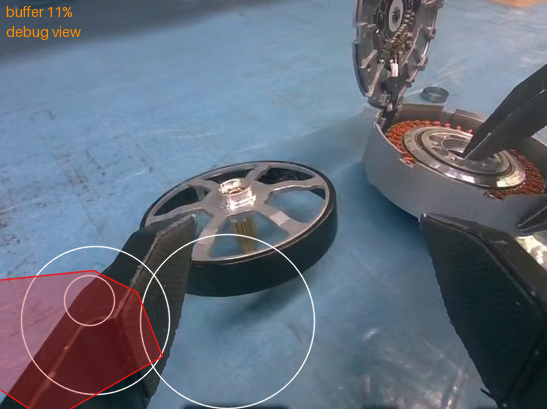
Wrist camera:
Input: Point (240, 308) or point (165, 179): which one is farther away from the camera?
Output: point (165, 179)
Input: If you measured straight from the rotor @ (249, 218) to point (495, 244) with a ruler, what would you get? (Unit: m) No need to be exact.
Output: 0.10
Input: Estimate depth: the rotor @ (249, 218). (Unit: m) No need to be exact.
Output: 0.15
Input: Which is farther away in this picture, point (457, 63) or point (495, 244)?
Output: point (457, 63)
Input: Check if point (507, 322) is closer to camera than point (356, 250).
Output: Yep.
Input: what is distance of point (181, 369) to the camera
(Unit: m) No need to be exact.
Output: 0.12
